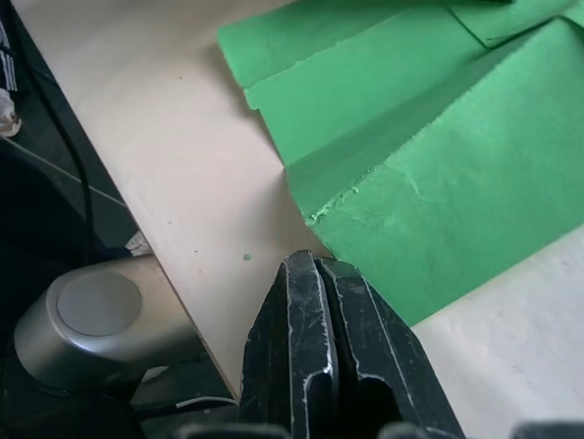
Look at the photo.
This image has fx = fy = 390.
Prompt: Pick the nearer of the point at (271, 218) and the point at (480, 339).
Response: The point at (480, 339).

Prompt: The point at (370, 341) is how far from the camera? Report lengths in cm. No need to be exact.
Response: 6 centimeters.

Prompt: What's the camera's distance to the point at (409, 214)? Report lengths in cm. No need to be exact.
Response: 10 centimeters.

Prompt: Which one is more distant from the lens: the point at (228, 216) or the point at (500, 413)?
Response: The point at (228, 216).

Prompt: In this photo, does the point at (494, 2) lie less than 18 centimeters from the point the shot was taken from? Write 1 for yes and 0 for no.
Response: 1

